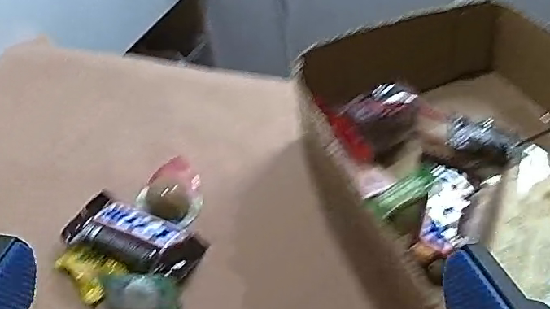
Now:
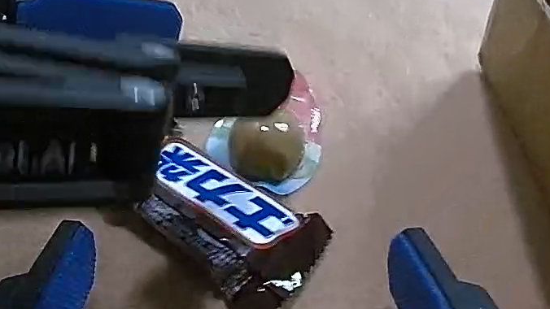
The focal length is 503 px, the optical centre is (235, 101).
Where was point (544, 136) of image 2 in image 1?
[327, 168]
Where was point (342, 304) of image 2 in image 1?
[218, 280]
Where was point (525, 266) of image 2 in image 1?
[331, 247]
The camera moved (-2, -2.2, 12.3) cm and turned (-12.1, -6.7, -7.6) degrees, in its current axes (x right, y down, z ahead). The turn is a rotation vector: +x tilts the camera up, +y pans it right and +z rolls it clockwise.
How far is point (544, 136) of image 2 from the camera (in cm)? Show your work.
Same point in image 1: (327, 168)
Lens distortion: too large to triangulate
Depth ≈ 13.8 cm
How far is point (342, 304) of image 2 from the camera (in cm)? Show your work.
Same point in image 1: (218, 280)
Lens distortion: too large to triangulate
Depth ≈ 14.1 cm
